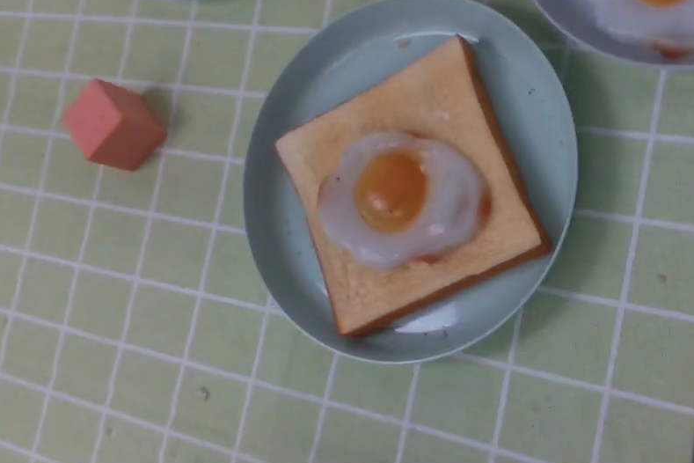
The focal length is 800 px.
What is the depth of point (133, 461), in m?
0.468
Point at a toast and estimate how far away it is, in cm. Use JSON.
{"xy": [427, 102], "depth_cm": 39.8}
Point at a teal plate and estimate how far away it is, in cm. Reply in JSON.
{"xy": [389, 32], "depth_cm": 42.7}
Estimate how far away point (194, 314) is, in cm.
46.6
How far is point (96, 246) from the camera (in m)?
0.505
